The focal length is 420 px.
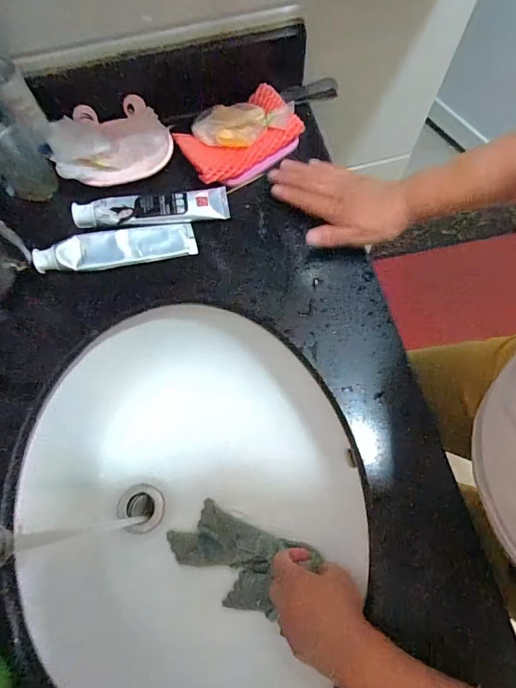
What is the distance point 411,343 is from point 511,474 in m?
0.381

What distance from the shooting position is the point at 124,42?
47.9 cm

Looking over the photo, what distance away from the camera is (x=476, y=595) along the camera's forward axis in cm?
34.7

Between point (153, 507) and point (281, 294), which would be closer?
point (281, 294)

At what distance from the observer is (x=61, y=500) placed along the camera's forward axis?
1.645ft

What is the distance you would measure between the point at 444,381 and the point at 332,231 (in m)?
0.258

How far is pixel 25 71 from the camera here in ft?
1.557

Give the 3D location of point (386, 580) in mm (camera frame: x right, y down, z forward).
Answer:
(112, 207, 367)

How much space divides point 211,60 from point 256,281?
0.291 metres

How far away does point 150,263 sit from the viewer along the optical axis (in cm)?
49.2

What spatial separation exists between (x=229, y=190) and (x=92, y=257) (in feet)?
0.607

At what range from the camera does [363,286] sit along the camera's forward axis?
47.6 cm

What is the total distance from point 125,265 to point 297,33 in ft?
1.175

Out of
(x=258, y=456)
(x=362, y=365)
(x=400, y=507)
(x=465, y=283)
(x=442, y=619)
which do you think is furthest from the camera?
(x=465, y=283)

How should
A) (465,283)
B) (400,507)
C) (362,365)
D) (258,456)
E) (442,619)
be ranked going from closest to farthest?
(442,619)
(400,507)
(362,365)
(258,456)
(465,283)

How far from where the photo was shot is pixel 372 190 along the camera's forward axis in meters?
0.457

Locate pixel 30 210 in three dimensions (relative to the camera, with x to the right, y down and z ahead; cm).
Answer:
(-27.9, -16.4, 51.5)

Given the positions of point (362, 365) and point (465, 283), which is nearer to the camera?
point (362, 365)

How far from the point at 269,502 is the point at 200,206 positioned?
37.6cm

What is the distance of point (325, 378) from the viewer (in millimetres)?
446

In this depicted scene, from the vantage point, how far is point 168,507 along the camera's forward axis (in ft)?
1.832

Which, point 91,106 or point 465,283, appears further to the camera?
point 465,283

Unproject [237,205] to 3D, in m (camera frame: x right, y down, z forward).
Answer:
(-0.025, -0.170, 0.517)
